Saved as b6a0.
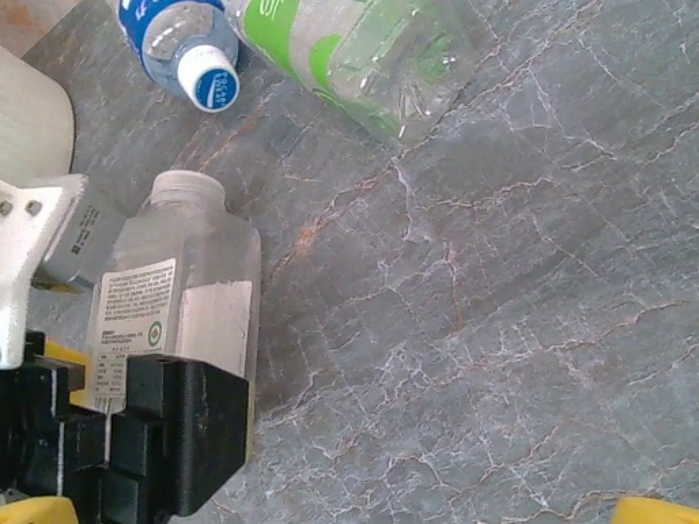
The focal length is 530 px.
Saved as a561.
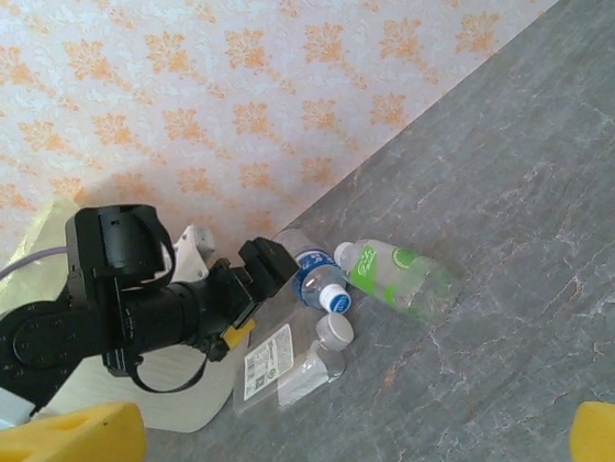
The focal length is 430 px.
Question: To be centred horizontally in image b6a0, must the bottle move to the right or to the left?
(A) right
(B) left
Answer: A

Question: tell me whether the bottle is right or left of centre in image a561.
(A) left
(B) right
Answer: B

